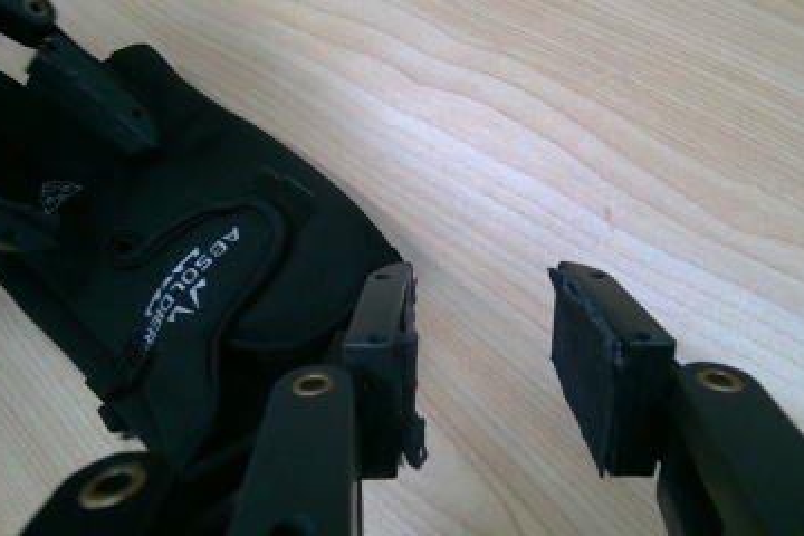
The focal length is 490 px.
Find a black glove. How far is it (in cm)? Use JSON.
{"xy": [182, 251], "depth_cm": 15.1}
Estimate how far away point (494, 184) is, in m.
0.182
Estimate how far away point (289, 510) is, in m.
0.048
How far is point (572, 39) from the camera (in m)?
0.203
